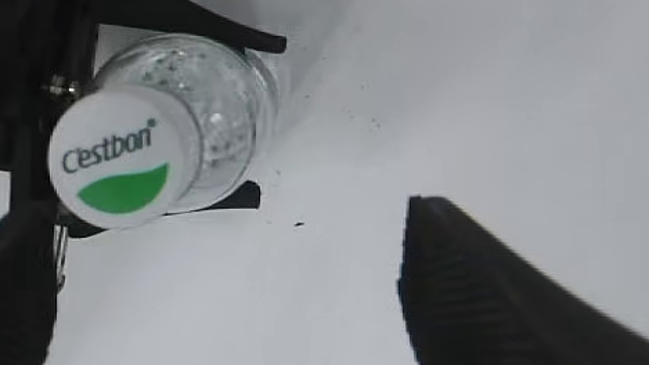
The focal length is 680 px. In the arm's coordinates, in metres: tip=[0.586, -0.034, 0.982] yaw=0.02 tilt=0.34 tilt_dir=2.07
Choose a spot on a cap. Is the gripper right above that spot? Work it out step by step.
Cap: at (121, 166)
Where the gripper would land: (290, 109)
Offset right in the picture: about -0.028 m
Offset up in the picture: about 0.010 m, after correcting for the viewing angle (in raw pixels, the point is below the landing spot)
Picture right, in the arm's axes = (cos(yaw), sin(yaw)) = (cos(0.02), sin(0.02)) = (1.000, 0.020)
Picture up, in the arm's axes = (-sin(yaw), cos(yaw)) = (-0.020, 1.000)
Move = offset right * picture right + offset up * picture up = -0.028 * (1.000, 0.020) + 0.010 * (-0.020, 1.000) = (-0.028, 0.009) m
New position = tip + move = (0.586, -0.034) + (-0.028, 0.009) = (0.558, -0.025) m
Distance to move = sqrt((-0.028)^2 + 0.009^2) = 0.029 m
Lined up (within 0.02 m)? 0.029 >= 0.02, so no
